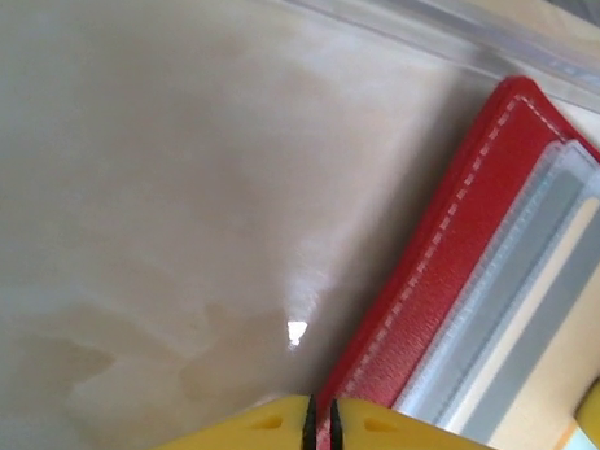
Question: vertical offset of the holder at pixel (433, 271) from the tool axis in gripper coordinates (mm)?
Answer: up 24 mm

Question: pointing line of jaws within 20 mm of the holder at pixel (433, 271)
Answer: no

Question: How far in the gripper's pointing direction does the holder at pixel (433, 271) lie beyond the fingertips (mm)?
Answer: 13 mm

